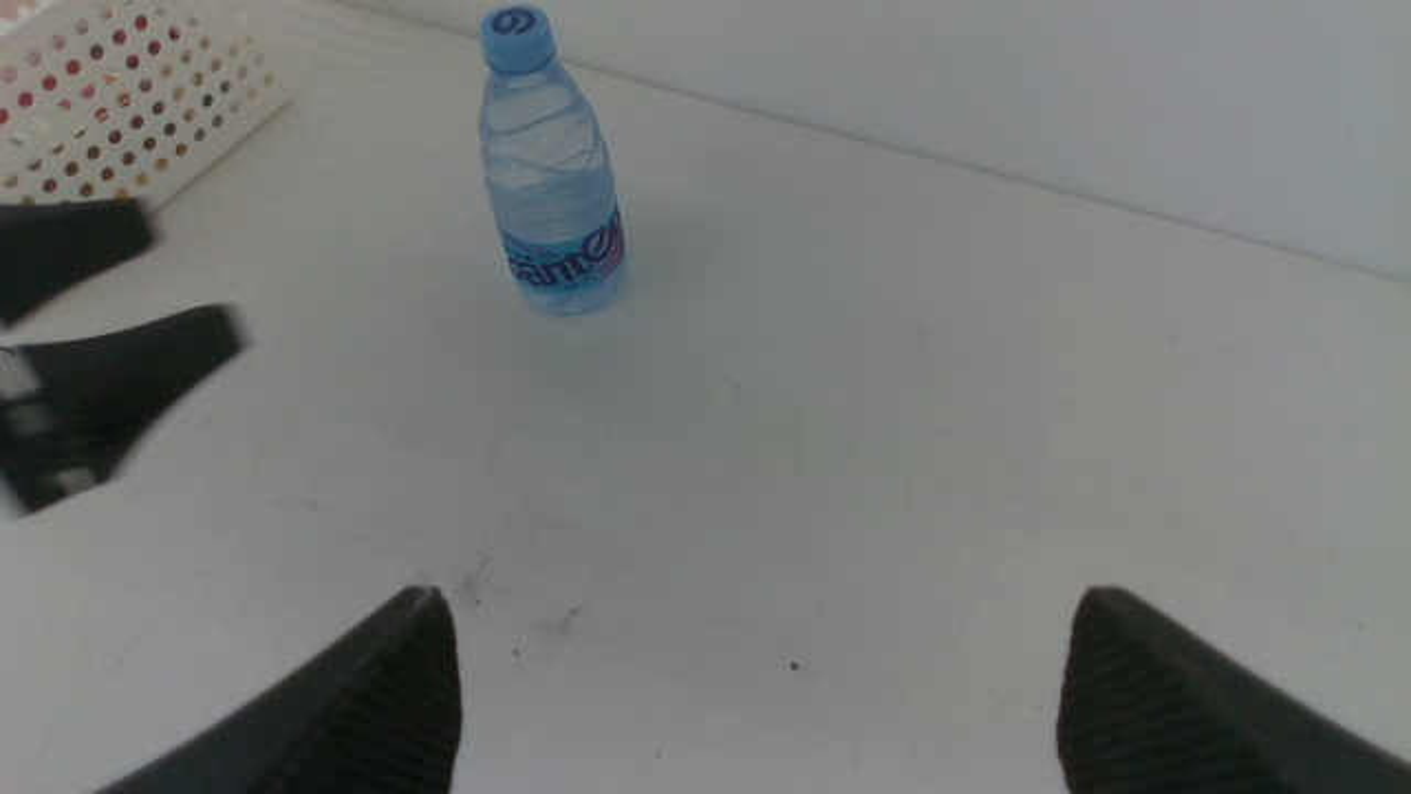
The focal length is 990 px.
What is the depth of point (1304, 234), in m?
0.569
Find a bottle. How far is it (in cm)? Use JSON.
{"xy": [552, 188], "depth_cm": 49.5}
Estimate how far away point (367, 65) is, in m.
0.713
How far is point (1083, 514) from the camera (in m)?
0.478
